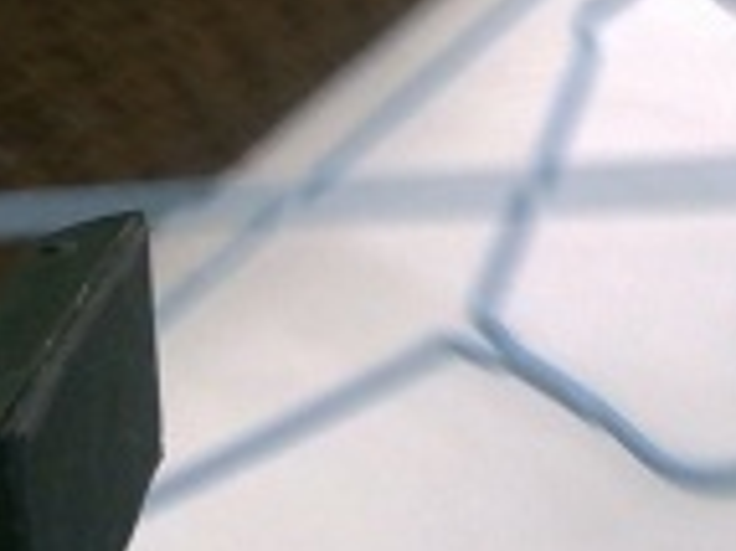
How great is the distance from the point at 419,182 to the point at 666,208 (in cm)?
8.6

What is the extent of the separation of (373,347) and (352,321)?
1.4 cm

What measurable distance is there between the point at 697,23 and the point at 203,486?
8.92 inches

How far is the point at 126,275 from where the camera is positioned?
94 millimetres

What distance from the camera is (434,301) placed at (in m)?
0.337

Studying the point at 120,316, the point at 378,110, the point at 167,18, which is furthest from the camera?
the point at 378,110

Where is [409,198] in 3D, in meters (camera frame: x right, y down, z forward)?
(0.014, -0.026, 0.374)

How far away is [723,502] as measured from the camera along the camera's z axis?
26.2 centimetres

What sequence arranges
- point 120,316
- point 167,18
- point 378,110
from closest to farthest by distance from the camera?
point 120,316
point 167,18
point 378,110

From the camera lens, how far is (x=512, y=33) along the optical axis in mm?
416

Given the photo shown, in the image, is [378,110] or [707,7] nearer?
[707,7]

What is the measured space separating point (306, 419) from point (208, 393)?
0.123 ft

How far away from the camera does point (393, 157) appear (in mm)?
392

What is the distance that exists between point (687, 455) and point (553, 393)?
4.0 cm

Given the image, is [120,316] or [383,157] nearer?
[120,316]

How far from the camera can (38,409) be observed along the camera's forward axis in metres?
0.072

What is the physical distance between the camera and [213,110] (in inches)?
16.02

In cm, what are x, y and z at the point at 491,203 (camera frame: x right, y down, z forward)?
(4.0, -2.3, 35.8)

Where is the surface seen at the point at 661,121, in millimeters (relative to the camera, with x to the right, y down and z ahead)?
(94, -50, 356)

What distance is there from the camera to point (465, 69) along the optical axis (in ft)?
1.351

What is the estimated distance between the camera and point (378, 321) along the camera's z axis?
34.1cm

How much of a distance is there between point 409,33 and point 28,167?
0.157 meters
